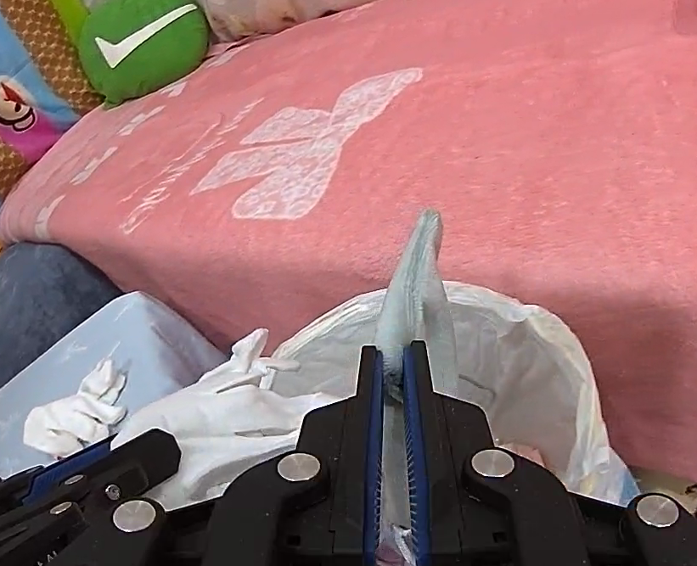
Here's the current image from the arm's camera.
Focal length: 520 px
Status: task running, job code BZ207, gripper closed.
Is the point at 285,529 nearer the camera than the point at 342,438, or is it the reverse?
point at 285,529

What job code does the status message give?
BZ207

Tell me the distance between the camera and the point at 514,28. Measure in cm. Just the number.
56.6

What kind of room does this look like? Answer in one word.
Bedroom

Depth to the bin at 552,347, please. Measure in cm. Just the number.
29.3

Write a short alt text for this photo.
A black gripper holds a pale piece of fabric over a lined bin next to a pink-covered bed.

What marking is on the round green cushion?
A white check mark

